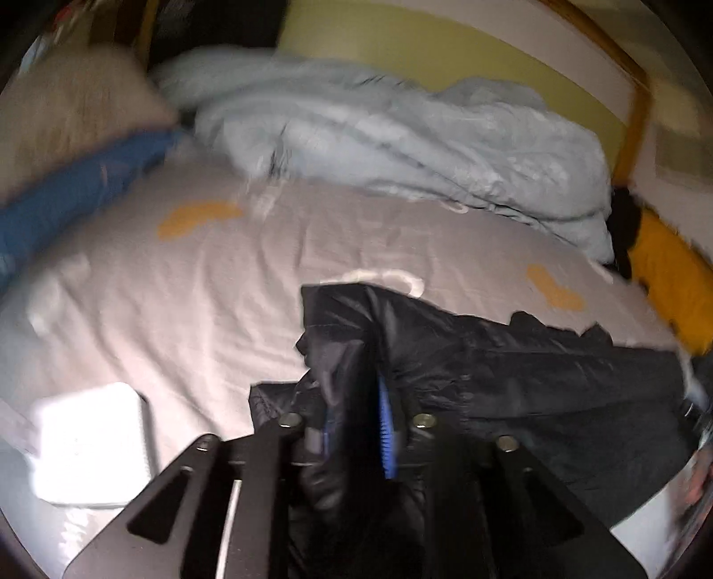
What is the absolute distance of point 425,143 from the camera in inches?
17.00

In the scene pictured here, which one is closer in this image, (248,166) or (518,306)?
(518,306)

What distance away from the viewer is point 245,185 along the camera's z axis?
0.410m

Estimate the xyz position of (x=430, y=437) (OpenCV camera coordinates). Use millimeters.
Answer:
(23, 42, 72)

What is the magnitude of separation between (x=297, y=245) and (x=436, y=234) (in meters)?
0.217

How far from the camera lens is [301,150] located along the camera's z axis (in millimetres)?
432

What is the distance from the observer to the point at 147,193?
359 millimetres

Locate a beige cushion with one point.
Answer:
(67,116)

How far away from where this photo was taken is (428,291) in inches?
11.86

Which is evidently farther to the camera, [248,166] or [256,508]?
[248,166]

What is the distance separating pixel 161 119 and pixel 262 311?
61.4cm

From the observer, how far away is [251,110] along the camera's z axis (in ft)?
1.308

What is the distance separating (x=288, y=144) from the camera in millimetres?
427

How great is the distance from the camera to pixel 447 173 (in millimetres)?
457

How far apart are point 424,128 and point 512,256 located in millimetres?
311

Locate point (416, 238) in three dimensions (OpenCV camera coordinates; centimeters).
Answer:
(8.9, -8.7, 38.6)

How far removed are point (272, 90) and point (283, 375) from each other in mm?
521

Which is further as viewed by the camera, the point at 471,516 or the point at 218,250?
the point at 218,250
